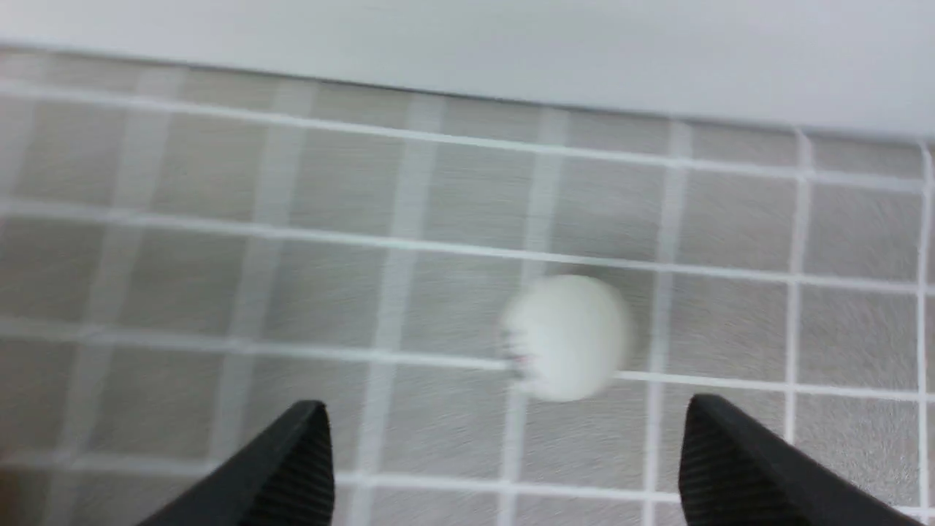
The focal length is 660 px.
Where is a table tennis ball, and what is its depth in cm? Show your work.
Position in the image: (566, 322)
Endpoints: (513, 362), (630, 309)
Size in pixels = √((630 - 513)² + (362 - 309)²) = 128 px
Physical size ≈ 4.5 cm
Depth = focal length · physical size / size in pixels = 660 · 4.5 / 128 = 23.2 cm
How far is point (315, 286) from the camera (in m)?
0.226
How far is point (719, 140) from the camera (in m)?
0.244
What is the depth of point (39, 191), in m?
0.226
